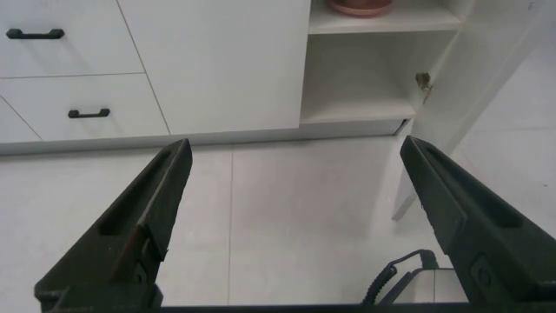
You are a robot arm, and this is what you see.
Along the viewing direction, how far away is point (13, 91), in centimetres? Roughly 66.7 cm from the viewpoint.
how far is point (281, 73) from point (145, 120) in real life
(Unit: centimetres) Somewhere around 38.8 cm.
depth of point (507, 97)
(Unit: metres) 1.123 m from the camera.
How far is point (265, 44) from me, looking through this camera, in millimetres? 626 mm.
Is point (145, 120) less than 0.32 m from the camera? no
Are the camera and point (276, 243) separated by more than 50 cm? yes
